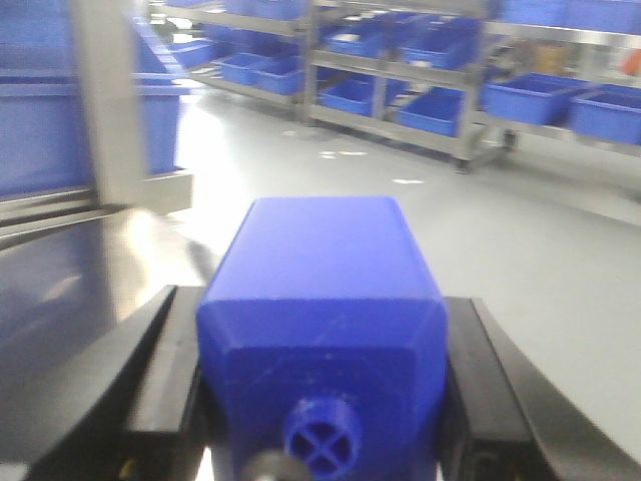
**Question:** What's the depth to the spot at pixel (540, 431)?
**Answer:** 7.0 centimeters

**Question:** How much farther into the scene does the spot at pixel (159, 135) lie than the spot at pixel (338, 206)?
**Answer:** 58.5 centimeters

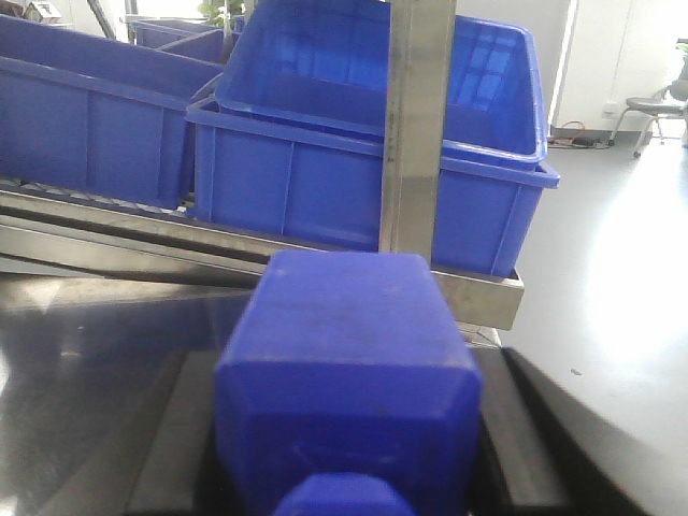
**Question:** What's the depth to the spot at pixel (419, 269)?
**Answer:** 11.0 centimeters

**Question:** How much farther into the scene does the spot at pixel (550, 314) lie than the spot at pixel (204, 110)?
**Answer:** 138.4 centimeters

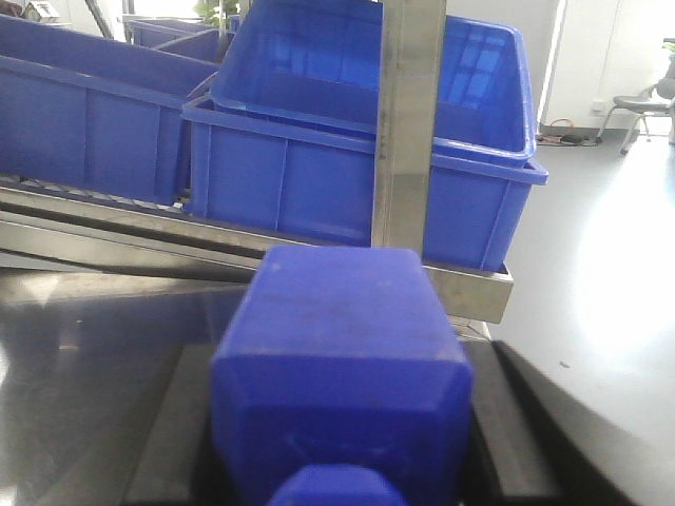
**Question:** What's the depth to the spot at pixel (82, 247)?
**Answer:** 68.4 centimeters

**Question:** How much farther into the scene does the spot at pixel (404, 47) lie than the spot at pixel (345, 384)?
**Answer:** 47.7 centimeters

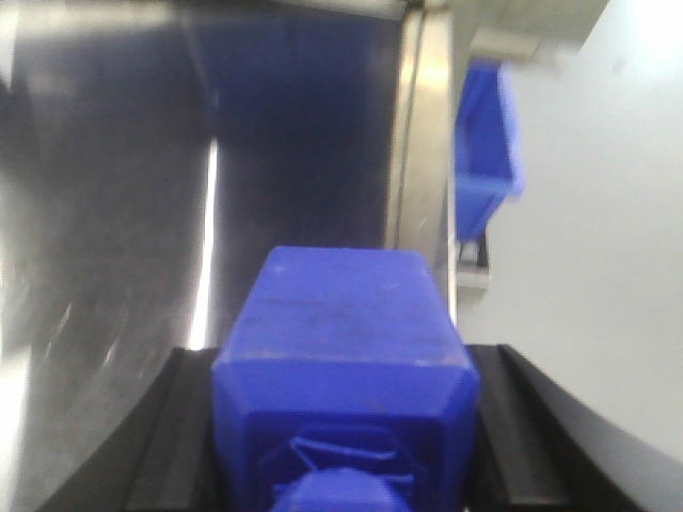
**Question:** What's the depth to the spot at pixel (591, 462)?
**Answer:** 6.6 centimeters

